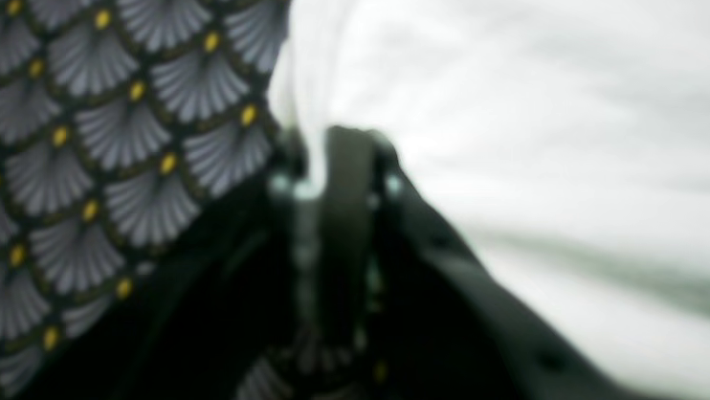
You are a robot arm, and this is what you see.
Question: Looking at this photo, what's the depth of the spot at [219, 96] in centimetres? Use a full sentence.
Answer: The camera sees the spot at [219, 96] at a depth of 15.7 centimetres.

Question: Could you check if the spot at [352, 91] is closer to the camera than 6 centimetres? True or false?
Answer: false

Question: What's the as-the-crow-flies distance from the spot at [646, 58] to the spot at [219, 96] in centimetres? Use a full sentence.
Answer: The segment joining the spot at [646, 58] and the spot at [219, 96] has a length of 11.5 centimetres.

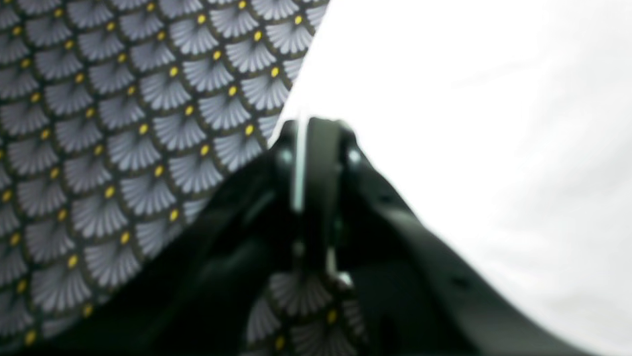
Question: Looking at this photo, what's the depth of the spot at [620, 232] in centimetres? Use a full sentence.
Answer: The camera sees the spot at [620, 232] at a depth of 18.7 centimetres.

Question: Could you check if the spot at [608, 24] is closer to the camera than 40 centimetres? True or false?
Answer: true

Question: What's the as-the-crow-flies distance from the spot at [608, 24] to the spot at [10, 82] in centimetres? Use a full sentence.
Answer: The segment joining the spot at [608, 24] and the spot at [10, 82] has a length of 37.4 centimetres.

